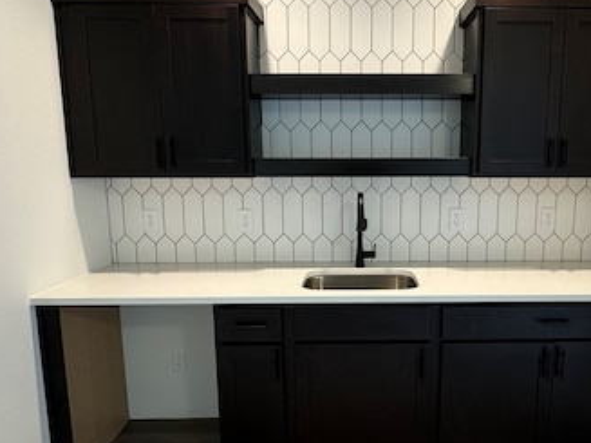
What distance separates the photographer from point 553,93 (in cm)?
200

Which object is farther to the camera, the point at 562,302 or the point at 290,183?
the point at 290,183

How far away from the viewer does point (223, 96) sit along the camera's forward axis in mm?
2180

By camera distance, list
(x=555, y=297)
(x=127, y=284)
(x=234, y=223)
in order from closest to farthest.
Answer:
(x=555, y=297) < (x=127, y=284) < (x=234, y=223)

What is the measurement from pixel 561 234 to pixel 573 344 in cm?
77

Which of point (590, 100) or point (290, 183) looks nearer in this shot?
point (590, 100)

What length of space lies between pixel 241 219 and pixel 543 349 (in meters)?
1.59

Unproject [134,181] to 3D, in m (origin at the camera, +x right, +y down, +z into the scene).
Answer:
(-0.79, -0.20, 2.61)

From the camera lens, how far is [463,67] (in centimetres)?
230

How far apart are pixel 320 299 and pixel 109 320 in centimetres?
120

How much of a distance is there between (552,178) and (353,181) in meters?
1.01

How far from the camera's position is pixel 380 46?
2395 millimetres

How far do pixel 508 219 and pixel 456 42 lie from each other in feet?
3.13

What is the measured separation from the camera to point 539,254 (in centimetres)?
244

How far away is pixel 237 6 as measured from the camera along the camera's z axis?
2098mm

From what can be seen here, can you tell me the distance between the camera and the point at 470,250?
2.48 meters

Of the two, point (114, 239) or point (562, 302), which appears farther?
point (114, 239)

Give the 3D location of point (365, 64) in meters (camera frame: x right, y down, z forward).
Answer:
(0.37, -0.79, 2.42)

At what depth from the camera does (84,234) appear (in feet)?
8.03

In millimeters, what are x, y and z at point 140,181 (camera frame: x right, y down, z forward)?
(-767, -201, 2613)

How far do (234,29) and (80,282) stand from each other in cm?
128

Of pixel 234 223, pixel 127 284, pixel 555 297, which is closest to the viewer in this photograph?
pixel 555 297

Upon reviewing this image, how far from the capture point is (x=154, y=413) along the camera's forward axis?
277 cm
